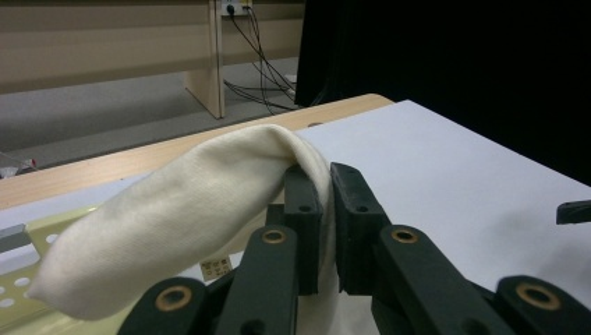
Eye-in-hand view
depth of the cream garment near x=181, y=215 ... 10.5cm
dist the cream garment near x=181, y=215 to point x=512, y=194 ... 49.8cm
point x=133, y=162 depth estimate ... 45.9cm
point x=512, y=194 depth (from camera) ... 44.6cm
camera range to point x=24, y=187 ... 39.5cm
estimated depth of point x=452, y=175 ... 47.4cm
d(point x=452, y=175, point x=106, y=35) ... 151.2cm
